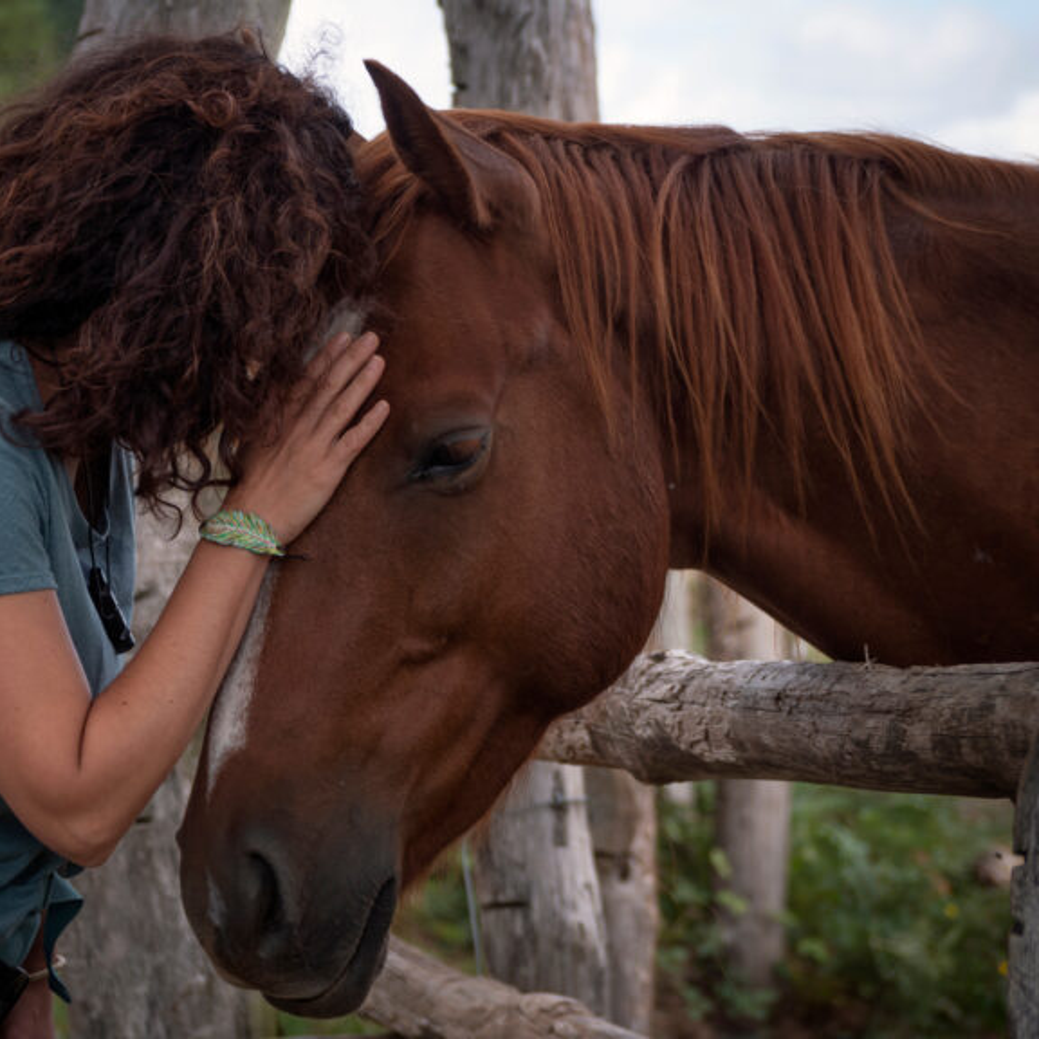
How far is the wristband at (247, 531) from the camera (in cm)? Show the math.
Opposite edges: (200, 529), (284, 551)
True span ≈ 6.2 cm
Apparent span = √((284 − 200)² + (551 − 529)²) = 87 px
Focal length ≈ 4880 px
Depth = focal length × true span / apparent span = 4880 × 6.2 / 87 = 347.8 cm
